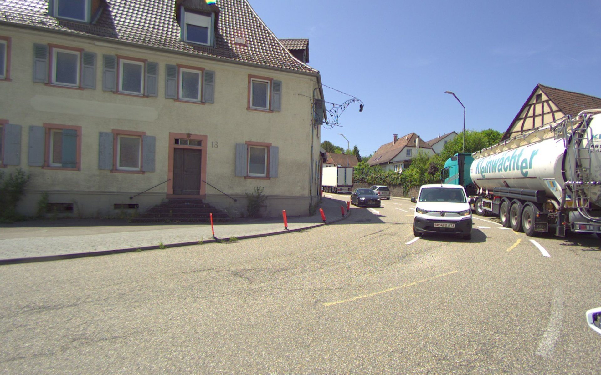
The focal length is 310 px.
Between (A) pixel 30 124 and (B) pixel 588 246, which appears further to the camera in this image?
(A) pixel 30 124

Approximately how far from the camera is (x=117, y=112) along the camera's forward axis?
42.5 ft

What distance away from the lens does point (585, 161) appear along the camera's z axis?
8.35 m

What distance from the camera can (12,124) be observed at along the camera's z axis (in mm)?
11745

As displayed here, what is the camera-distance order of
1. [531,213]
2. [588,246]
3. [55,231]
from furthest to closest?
[531,213] > [55,231] > [588,246]

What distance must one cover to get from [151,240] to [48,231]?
12.5 ft

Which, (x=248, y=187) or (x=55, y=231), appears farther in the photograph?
(x=248, y=187)

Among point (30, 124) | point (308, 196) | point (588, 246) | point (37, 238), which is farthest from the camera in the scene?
point (308, 196)

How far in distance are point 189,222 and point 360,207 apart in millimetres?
13330

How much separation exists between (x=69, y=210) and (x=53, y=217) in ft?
2.31

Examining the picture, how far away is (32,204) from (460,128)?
3526 cm

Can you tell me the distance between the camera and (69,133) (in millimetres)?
12367

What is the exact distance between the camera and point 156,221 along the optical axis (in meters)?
11.9

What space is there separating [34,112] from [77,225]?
201 inches

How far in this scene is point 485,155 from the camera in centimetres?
1649

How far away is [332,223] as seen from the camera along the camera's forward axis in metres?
13.4

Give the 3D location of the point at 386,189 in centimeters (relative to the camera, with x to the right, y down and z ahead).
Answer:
(923, 2, 3394)

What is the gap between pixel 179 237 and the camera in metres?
8.72

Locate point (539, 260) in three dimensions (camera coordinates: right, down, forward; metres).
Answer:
(5.32, 1.52, 6.93)

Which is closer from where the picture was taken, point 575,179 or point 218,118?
point 575,179

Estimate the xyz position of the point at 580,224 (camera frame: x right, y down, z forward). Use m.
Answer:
(7.36, 0.88, 8.17)

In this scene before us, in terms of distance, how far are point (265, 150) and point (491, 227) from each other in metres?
10.5

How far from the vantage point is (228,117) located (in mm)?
14495
